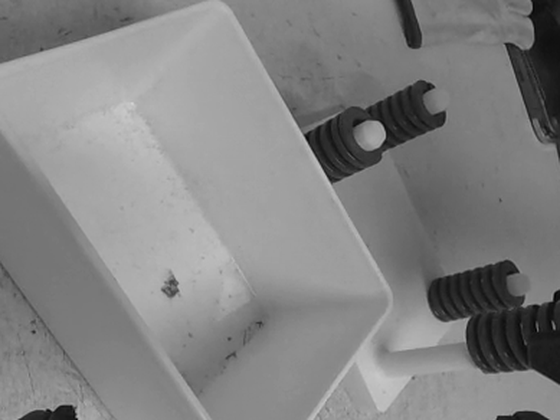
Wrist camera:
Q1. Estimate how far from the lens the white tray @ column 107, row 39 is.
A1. roughly 17.7 cm

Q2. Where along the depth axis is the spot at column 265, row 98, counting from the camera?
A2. roughly 22.9 cm

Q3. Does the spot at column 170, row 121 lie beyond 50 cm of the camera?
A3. no

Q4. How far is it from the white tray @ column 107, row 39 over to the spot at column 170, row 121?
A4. roughly 8.3 cm

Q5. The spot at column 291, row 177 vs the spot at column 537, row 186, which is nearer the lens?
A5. the spot at column 291, row 177

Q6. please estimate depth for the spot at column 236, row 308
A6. roughly 27.0 cm

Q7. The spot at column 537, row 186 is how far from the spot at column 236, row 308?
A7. roughly 43.6 cm

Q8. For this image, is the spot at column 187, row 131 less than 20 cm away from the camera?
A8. no

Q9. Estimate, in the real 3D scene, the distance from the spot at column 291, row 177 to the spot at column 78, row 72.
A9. roughly 9.3 cm

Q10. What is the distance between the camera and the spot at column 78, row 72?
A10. roughly 18.4 cm

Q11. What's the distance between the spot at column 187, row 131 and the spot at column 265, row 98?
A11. roughly 4.6 cm

